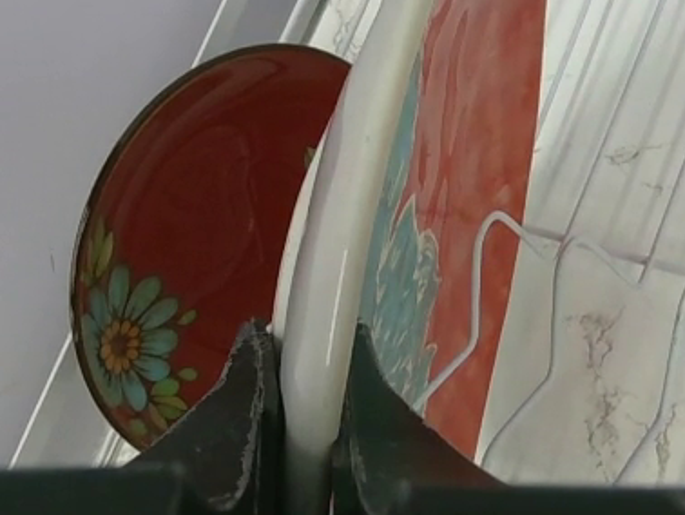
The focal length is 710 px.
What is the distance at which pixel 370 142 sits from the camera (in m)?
0.108

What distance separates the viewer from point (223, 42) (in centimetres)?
40.5

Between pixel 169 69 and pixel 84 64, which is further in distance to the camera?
pixel 169 69

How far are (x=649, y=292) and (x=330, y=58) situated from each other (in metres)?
0.153

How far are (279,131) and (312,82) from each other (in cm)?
2.1

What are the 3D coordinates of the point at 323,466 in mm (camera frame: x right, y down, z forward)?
(-2, 23, 77)

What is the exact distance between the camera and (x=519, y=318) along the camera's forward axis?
0.300 meters

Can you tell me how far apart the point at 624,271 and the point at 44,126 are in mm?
267

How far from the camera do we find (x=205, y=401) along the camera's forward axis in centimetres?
10.0

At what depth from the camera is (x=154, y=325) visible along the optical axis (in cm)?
23.8

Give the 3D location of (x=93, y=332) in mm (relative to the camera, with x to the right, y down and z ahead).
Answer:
(-77, 23, 216)

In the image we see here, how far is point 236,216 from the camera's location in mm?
249

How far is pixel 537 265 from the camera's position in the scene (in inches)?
11.93

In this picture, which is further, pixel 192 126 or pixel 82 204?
pixel 82 204

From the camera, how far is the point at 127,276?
0.734ft

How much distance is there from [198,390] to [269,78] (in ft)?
0.370

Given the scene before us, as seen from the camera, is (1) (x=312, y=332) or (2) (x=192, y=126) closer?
(1) (x=312, y=332)

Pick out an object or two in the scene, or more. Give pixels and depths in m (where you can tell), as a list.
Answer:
- red plate [200,214]: 0.238 m
- clear dish rack [671,287]
